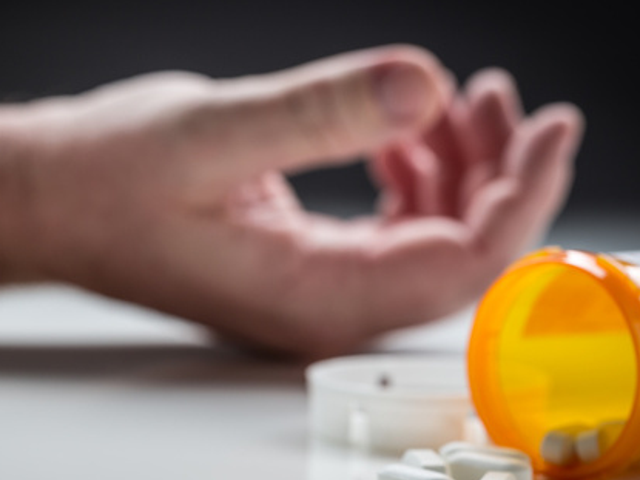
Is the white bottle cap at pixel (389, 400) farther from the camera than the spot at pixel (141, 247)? nope
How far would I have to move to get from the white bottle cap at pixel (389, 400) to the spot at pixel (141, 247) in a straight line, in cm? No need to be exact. about 12 cm
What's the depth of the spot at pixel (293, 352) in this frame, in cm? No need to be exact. about 46 cm
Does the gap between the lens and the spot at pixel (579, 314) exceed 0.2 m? yep
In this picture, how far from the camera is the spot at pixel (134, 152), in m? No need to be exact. about 0.44 m
